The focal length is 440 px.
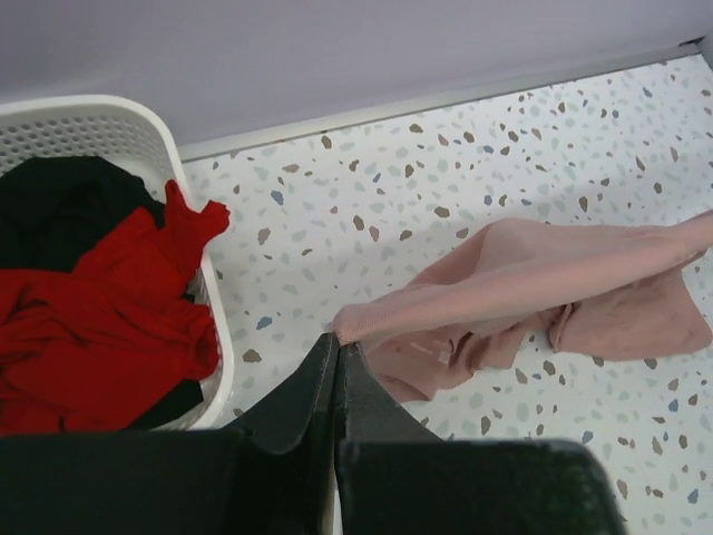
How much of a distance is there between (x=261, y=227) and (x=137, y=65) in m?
0.20

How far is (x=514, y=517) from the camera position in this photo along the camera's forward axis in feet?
0.10

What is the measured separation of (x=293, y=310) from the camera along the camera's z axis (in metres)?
0.49

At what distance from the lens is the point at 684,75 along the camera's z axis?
74.3 centimetres

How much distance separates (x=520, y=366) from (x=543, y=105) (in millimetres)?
402

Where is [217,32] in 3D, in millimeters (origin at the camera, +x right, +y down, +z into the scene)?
(-141, -229, 414)

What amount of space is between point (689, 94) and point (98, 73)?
875 mm

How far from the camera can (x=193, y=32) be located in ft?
1.33

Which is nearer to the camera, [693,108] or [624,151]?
[624,151]

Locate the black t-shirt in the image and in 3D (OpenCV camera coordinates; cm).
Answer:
[57, 211], at (-29.6, -5.8, 41.5)

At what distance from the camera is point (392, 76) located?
22.52 inches

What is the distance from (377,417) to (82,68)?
1.530 ft

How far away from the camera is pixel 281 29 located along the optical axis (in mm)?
437

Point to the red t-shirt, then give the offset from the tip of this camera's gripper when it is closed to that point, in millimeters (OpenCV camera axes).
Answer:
(99, 323), offset (-213, 20, 212)

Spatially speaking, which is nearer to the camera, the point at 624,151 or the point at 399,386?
the point at 399,386

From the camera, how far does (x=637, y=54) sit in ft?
2.42

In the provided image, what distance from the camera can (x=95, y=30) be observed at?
1.211 feet

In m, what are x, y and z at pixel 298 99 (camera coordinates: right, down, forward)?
(-0.083, -0.216, 0.547)
